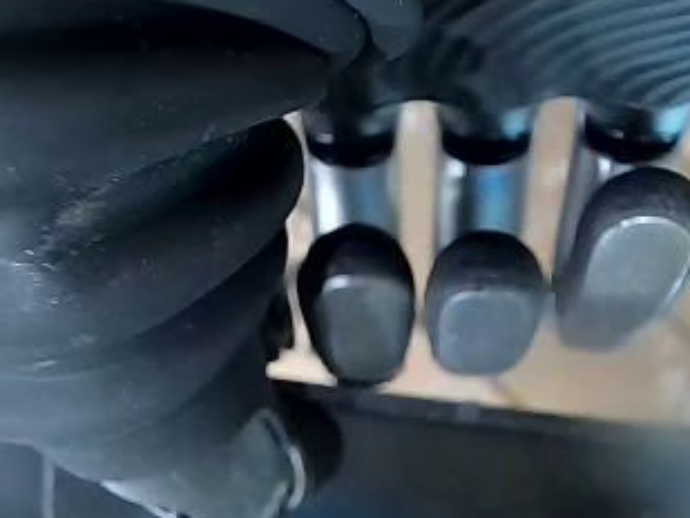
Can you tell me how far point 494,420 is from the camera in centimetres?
13.5

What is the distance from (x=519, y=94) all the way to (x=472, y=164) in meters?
0.020

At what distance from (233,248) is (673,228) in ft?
0.212

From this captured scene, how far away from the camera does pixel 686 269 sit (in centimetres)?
10.4

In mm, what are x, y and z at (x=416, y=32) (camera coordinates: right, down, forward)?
(7, -22, 71)

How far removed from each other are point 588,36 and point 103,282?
0.059 meters

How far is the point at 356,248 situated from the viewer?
0.109 m

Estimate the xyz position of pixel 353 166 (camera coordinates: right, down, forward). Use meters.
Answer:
(0.002, -0.014, 0.113)

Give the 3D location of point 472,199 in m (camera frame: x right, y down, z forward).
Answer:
(0.021, -0.010, 0.114)

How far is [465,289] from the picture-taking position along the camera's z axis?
0.108 m

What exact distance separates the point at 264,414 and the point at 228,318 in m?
0.028

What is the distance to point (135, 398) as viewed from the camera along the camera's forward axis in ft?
0.236

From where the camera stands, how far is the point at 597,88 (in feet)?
0.289

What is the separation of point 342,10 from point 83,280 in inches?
1.25

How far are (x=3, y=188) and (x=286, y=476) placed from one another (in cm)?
7.3

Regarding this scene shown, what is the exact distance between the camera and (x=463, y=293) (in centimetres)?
10.8

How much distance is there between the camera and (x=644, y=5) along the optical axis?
0.076m

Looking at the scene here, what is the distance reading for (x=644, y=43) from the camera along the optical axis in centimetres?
8.1
